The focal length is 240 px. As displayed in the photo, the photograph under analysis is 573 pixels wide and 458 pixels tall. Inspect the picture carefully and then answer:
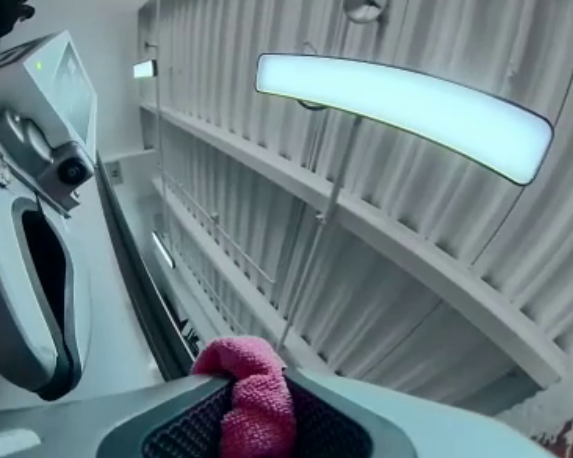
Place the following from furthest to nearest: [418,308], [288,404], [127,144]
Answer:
[127,144] → [418,308] → [288,404]

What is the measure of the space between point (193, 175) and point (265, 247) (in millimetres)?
1709

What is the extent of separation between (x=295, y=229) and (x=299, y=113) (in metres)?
0.858

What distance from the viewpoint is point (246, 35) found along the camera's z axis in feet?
5.576

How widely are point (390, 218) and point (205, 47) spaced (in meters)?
2.488

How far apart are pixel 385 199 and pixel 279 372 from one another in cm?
134.7

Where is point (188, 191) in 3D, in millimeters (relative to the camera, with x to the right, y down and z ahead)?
(-1489, -600, 3483)

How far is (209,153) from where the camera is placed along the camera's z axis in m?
2.674

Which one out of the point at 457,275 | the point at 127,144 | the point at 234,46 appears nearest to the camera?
the point at 457,275

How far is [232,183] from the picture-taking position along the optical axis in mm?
2464

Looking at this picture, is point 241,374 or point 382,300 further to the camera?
point 382,300

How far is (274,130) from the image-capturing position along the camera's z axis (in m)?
1.801

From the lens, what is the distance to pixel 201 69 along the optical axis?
2.348 metres

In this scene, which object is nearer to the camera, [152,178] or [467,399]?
[467,399]

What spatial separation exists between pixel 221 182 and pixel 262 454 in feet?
8.976

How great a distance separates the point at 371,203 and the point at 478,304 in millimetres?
758

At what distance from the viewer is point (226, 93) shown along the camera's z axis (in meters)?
2.130

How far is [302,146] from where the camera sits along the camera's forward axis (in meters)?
1.644

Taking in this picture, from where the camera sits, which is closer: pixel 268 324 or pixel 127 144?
pixel 268 324

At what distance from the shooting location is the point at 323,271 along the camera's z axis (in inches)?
70.72

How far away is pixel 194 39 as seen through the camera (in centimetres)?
226.6

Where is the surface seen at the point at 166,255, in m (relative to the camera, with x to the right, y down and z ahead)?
(-2.169, 0.455, 3.987)

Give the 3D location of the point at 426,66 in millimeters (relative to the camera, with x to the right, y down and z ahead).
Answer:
(648, -755, 931)
